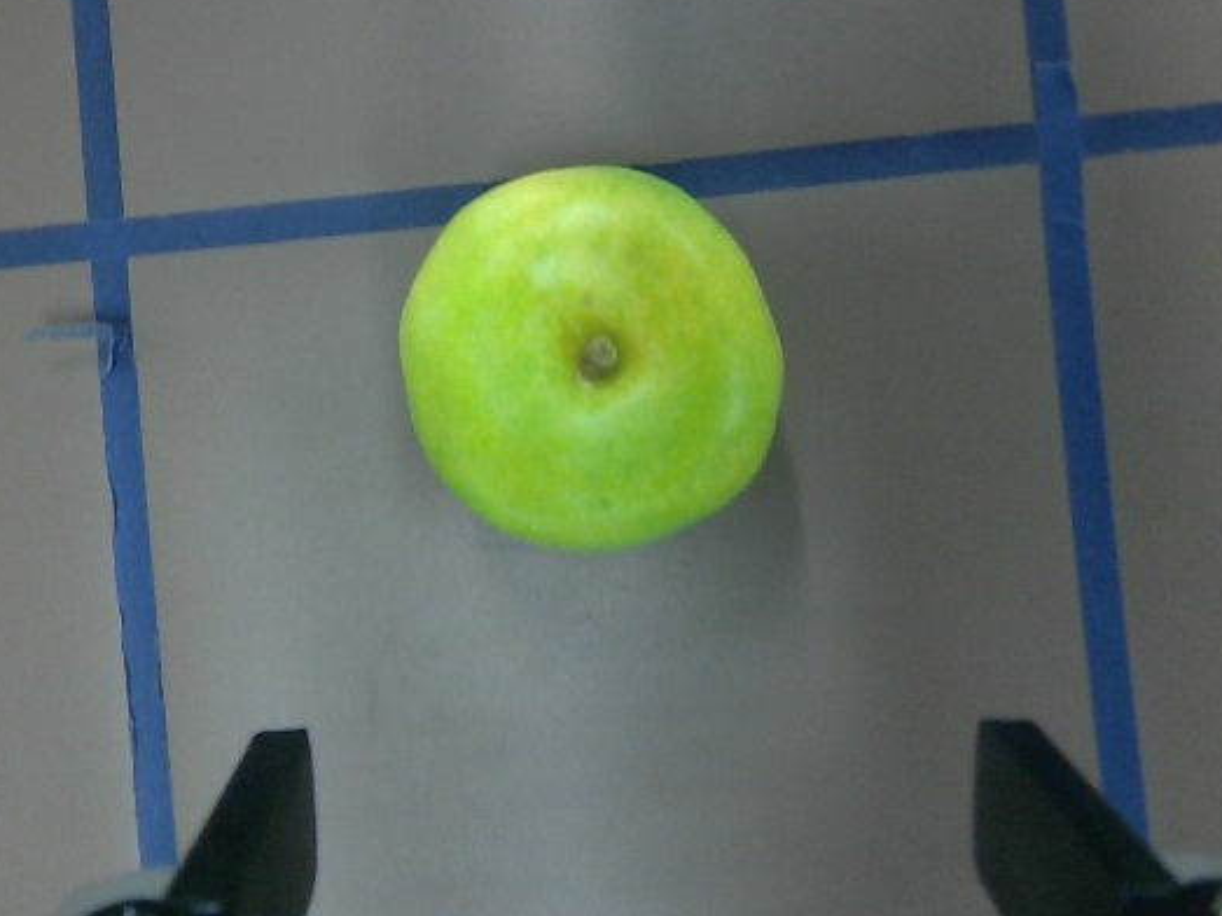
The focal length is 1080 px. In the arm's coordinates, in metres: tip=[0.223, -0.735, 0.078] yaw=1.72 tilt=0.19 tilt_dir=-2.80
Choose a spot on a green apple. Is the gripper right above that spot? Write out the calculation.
Green apple: at (596, 368)
Going straight down, the gripper lands at: (624, 634)
Gap right in the image ≈ -0.005 m
Gap up in the image ≈ 0.059 m
Image right, in the arm's axes = (cos(yaw), sin(yaw)) = (cos(1.72), sin(1.72)) = (-0.149, 0.989)
Image up, in the arm's axes = (-sin(yaw), cos(yaw)) = (-0.989, -0.149)
Move = gap right * image right + gap up * image up = -0.005 * (-0.149, 0.989) + 0.059 * (-0.989, -0.149) = (-0.058, -0.014) m
New position = tip + move = (0.223, -0.735) + (-0.058, -0.014) = (0.165, -0.749) m
Length of the move = sqrt((-0.058)^2 + (-0.014)^2) = 0.060 m
Lined up (within 0.02 m)? 0.060 >= 0.02, so no
